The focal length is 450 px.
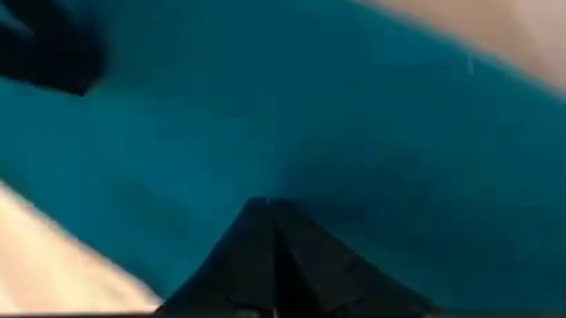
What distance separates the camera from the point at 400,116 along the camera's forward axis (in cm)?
11.8

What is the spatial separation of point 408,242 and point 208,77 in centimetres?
7.4

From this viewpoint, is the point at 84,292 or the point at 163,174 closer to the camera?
the point at 163,174

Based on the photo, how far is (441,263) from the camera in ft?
0.42

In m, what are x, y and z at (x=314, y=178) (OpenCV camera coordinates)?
(0.009, 0.005, 0.132)

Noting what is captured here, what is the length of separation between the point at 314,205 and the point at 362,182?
0.65 inches

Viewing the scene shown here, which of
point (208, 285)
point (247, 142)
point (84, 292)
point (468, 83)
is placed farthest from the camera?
point (84, 292)

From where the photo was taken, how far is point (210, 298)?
0.201 feet

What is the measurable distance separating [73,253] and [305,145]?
0.470 feet

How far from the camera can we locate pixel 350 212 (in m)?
0.13

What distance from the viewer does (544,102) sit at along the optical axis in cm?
10.8

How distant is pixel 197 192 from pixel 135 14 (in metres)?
0.06

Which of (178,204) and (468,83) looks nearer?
(468,83)

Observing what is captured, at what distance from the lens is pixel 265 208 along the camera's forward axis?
9.8 cm

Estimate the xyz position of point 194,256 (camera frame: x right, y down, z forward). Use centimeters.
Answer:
(-3.2, 3.5, 16.0)

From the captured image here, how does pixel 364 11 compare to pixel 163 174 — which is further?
pixel 163 174

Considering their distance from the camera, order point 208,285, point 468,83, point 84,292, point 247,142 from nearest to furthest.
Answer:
point 208,285, point 468,83, point 247,142, point 84,292

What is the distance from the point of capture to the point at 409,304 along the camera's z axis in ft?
0.21

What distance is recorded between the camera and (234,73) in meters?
0.13

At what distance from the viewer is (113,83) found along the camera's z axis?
0.14m

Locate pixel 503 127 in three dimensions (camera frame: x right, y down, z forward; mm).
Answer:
(51, -8, 112)
